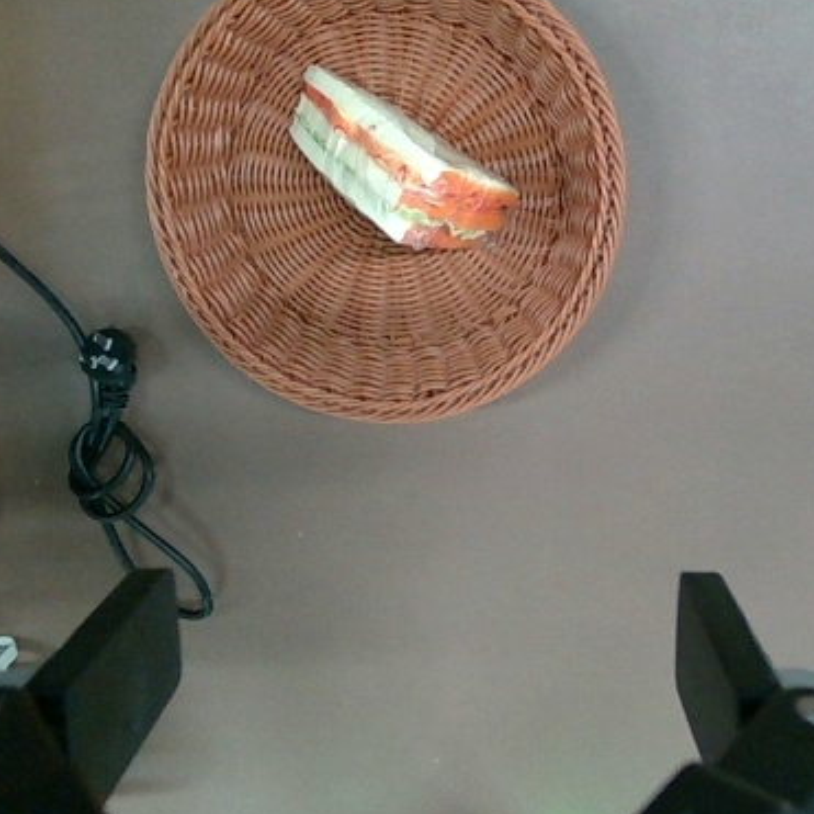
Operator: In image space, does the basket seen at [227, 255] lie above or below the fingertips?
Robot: above
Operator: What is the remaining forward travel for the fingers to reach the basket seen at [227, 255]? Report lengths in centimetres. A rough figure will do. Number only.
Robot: 41
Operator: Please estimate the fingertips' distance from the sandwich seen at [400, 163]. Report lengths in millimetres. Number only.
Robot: 319
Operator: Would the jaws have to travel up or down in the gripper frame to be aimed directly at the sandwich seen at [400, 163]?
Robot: up
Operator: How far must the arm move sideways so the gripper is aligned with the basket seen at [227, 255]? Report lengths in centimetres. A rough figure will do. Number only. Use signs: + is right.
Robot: -16
